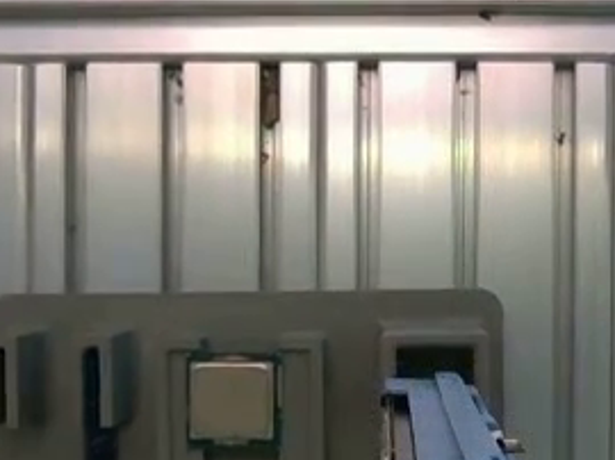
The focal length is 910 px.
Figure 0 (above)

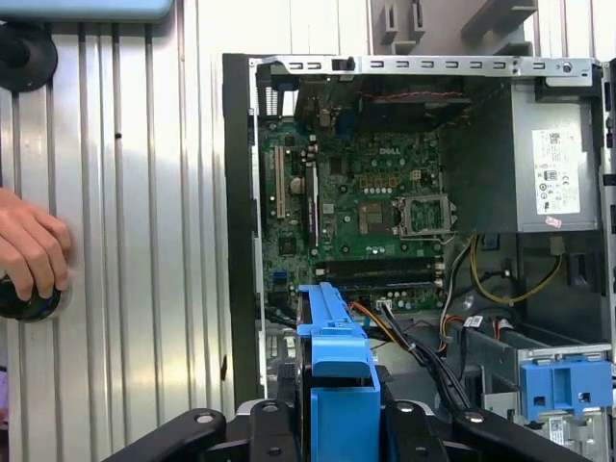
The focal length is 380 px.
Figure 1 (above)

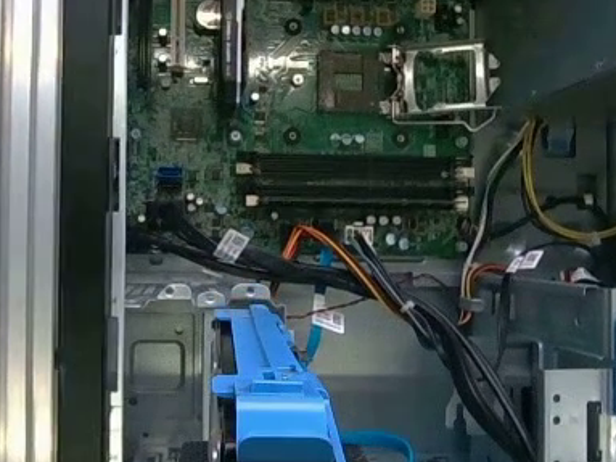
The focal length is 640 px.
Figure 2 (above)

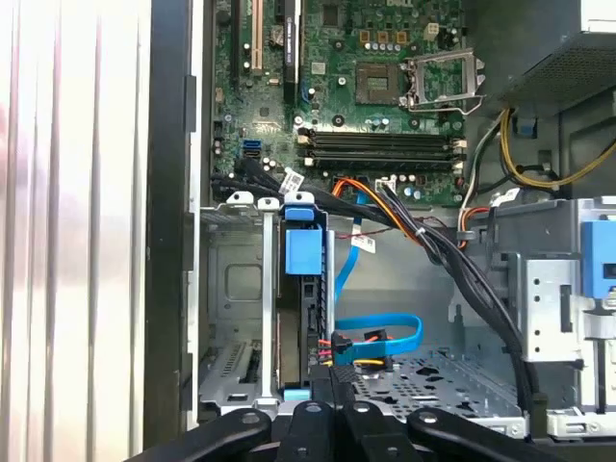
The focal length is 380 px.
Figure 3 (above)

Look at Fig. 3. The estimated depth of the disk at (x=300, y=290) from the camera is 22.6 centimeters.
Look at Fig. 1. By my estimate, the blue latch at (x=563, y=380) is 33.7 centimeters from the camera.
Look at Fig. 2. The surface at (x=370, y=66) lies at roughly 44.3 centimeters from the camera.
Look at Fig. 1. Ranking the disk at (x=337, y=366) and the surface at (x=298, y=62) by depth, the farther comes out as the surface at (x=298, y=62).
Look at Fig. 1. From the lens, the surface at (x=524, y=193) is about 34.5 centimeters away.
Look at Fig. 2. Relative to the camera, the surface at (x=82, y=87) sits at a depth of 25.6 centimeters.
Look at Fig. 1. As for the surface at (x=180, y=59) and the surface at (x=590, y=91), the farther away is the surface at (x=180, y=59).
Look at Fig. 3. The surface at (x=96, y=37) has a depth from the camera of 37.5 centimeters.
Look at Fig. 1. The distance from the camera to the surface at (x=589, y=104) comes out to 35.1 centimeters.
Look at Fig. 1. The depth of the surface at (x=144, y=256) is 46.9 centimeters.
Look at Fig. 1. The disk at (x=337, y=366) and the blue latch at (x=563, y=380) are 32.3 centimeters apart.
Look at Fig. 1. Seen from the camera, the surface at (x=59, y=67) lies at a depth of 46.8 centimeters.
